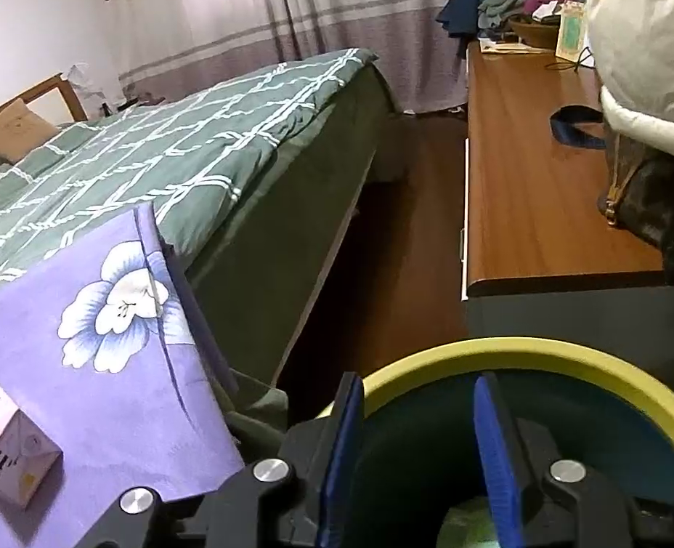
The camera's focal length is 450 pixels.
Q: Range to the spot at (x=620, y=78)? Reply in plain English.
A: The range from the camera to the spot at (x=620, y=78) is 0.224 m.
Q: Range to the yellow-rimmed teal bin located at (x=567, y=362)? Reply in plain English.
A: The range from the camera to the yellow-rimmed teal bin located at (x=567, y=362) is 0.226 m.
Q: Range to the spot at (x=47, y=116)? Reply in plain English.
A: The range from the camera to the spot at (x=47, y=116) is 2.287 m.
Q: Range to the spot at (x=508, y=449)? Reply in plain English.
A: The range from the camera to the spot at (x=508, y=449) is 0.078 m.
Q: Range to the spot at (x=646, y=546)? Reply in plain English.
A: The range from the camera to the spot at (x=646, y=546) is 0.052 m.
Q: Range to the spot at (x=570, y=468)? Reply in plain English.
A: The range from the camera to the spot at (x=570, y=468) is 0.069 m.
